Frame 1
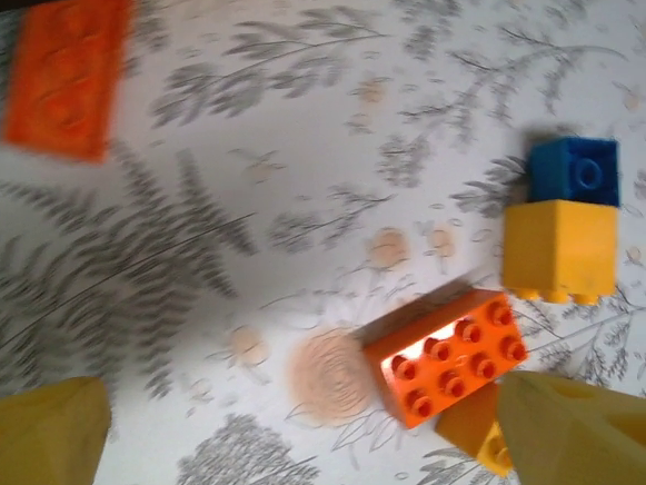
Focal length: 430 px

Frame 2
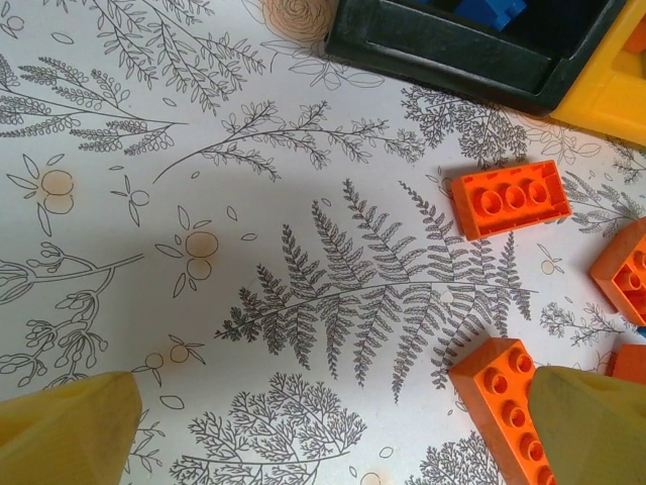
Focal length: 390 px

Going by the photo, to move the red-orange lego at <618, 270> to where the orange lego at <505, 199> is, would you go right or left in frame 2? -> left
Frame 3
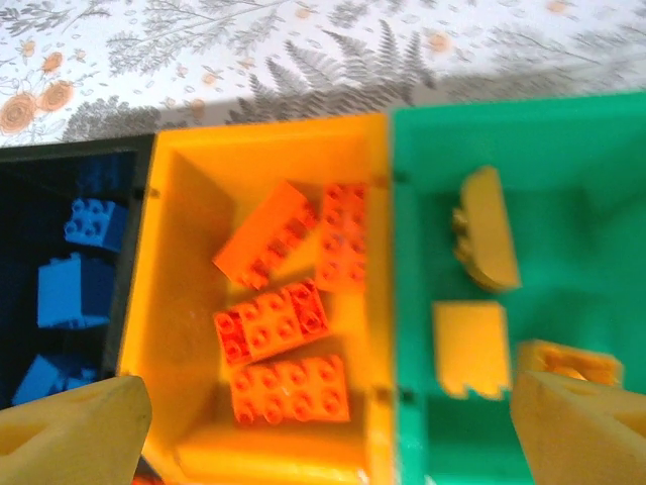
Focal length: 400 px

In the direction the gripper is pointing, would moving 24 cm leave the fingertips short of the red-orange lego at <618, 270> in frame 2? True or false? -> False.
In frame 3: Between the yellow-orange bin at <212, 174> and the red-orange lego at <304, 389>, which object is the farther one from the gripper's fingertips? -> yellow-orange bin
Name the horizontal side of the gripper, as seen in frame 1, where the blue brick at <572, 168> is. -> right
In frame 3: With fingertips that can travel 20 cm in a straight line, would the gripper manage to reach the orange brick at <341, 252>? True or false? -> True.
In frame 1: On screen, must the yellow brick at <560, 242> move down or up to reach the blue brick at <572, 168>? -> up
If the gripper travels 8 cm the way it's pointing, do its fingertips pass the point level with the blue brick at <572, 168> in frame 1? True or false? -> False.
